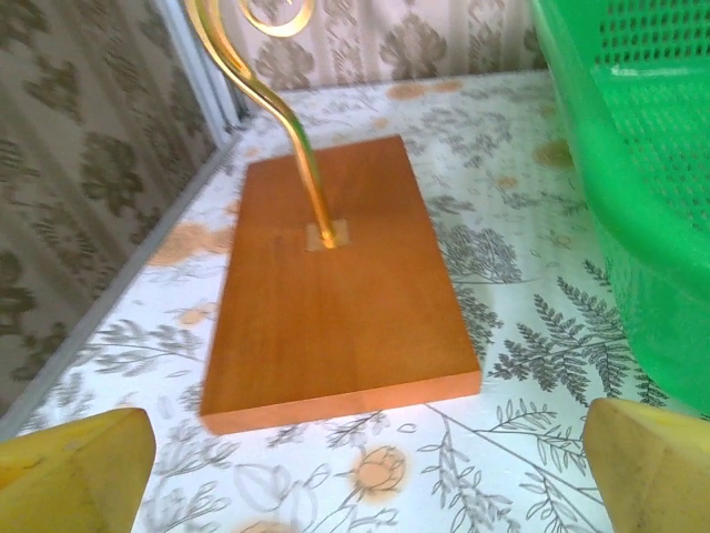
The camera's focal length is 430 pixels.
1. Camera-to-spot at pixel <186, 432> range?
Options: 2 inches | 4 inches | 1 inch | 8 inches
8 inches
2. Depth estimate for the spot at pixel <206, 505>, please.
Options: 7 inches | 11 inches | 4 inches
7 inches
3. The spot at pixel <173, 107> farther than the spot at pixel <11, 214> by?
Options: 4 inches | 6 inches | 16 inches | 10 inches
6 inches
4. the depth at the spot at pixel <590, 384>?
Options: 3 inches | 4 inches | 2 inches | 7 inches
7 inches
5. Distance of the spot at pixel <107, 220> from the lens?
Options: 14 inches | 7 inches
14 inches
